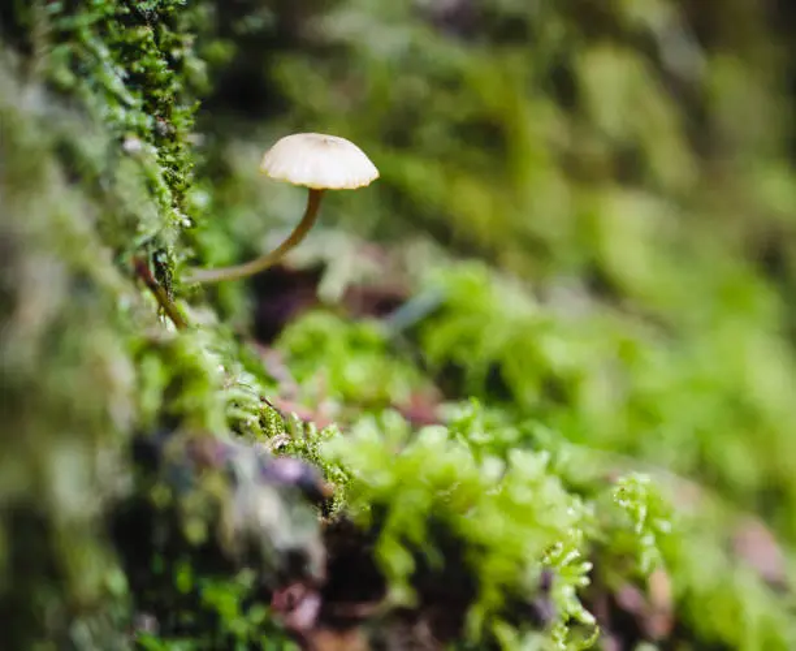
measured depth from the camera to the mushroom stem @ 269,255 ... 136 mm
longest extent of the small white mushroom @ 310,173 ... 20 mm
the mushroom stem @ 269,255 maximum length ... 19 mm
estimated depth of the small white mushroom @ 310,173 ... 120 mm
